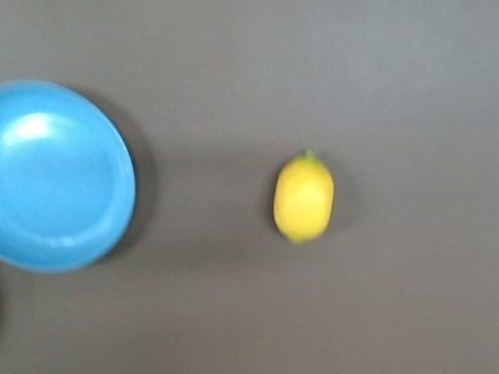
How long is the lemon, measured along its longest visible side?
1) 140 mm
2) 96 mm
2) 96 mm

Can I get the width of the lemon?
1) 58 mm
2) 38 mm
1) 58 mm

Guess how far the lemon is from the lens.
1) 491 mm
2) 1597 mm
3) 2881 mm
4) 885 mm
1) 491 mm

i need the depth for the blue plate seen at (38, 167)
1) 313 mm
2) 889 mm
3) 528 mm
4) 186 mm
3) 528 mm

